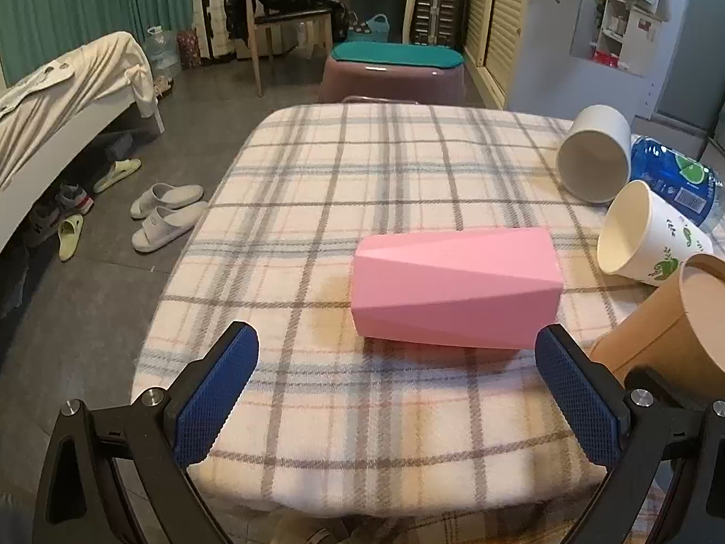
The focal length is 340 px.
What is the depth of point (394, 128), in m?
0.352
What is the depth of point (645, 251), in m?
0.174
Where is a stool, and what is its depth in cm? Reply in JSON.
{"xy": [382, 70], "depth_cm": 65.9}
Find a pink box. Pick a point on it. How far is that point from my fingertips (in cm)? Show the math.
Where the fingertips would meet: pixel (395, 317), depth ≈ 13.1 cm
Pink box: pixel (483, 286), depth ≈ 14.4 cm
Ahead = object depth − fingertip depth = 14.4 − 13.1 = 1.3 cm
Right of the fingertips ≈ 3.9 cm
Down from the fingertips ≈ -1.0 cm
Straight-line distance = √(ahead² + right² + down²) = √(1.3² + 3.9² + (-1.0)²) = 4.2 cm
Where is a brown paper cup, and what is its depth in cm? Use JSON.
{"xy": [678, 325], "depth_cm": 9.6}
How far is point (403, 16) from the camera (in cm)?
205.2
